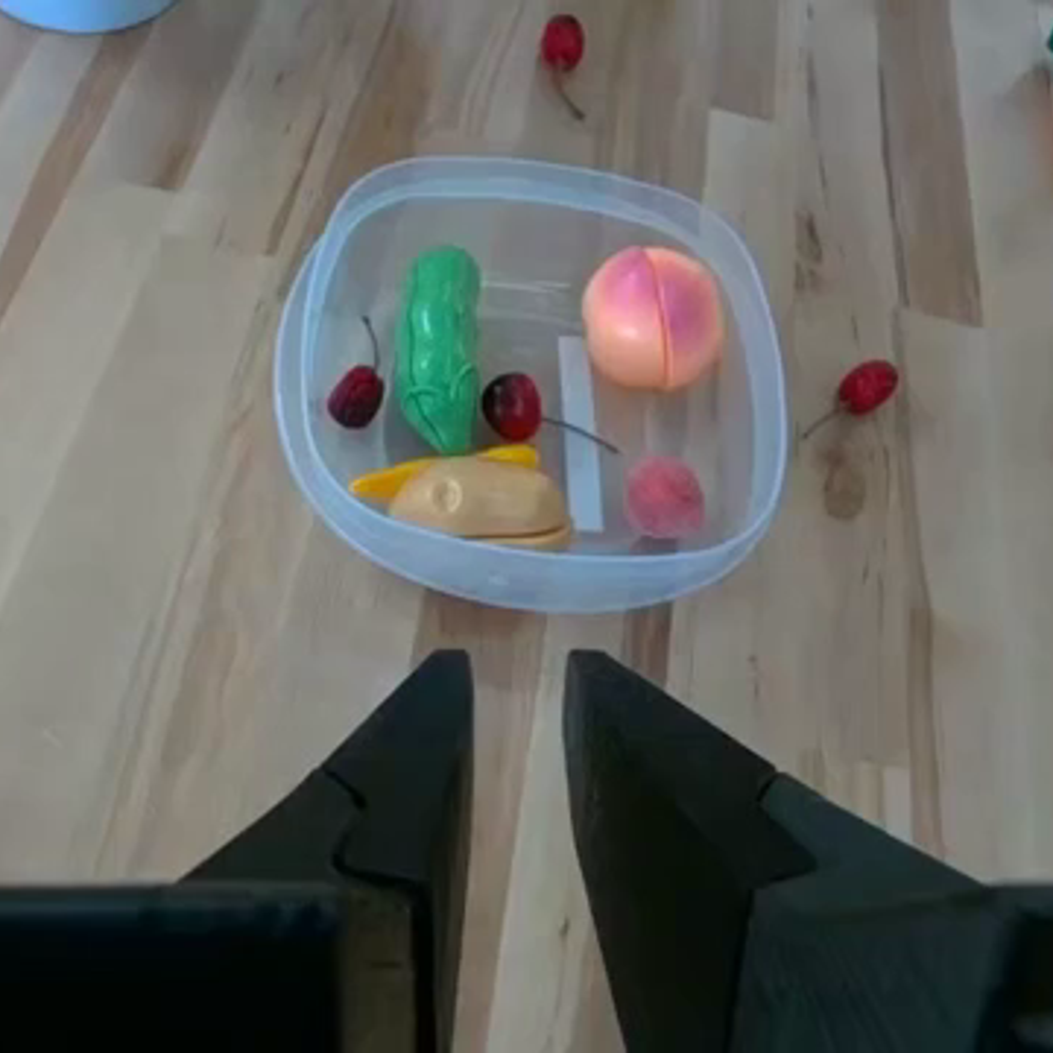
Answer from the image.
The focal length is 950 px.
From the camera's perspective, is 'to the left of the green pepper located at [437, 334]' a wrong description of where the peach-coloured ball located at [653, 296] is?
A. yes
B. no
Answer:
A.
If I tell someone standing where the camera is to look left of the green pepper located at [437, 334] to find the peach-coloured ball, is that correct advice?
A. yes
B. no
Answer:
B.
